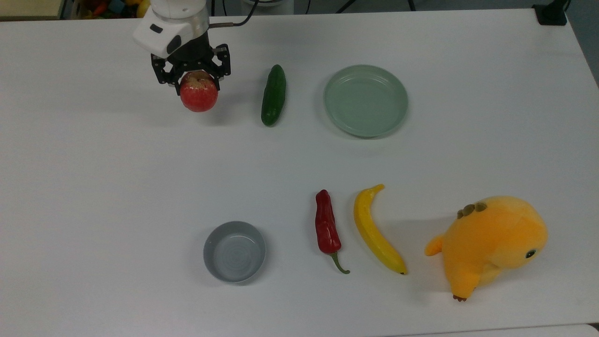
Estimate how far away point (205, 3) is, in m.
0.66
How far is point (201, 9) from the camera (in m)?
0.66
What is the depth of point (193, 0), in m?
0.63
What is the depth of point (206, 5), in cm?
67.2
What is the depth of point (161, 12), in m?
0.64
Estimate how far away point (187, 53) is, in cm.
71.9
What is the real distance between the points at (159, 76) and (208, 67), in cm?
9.3
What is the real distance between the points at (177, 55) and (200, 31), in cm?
7.0
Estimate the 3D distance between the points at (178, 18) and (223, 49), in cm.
14.2
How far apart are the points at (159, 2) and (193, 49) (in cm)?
10.4
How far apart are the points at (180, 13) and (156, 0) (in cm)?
3.8
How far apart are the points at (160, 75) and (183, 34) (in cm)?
14.7
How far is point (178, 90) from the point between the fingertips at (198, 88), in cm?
4.3
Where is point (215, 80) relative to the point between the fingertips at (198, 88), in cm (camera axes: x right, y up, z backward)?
4.1, 1.1, 2.4
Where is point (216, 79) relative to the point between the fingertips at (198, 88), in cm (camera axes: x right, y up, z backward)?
4.4, 1.3, 2.7
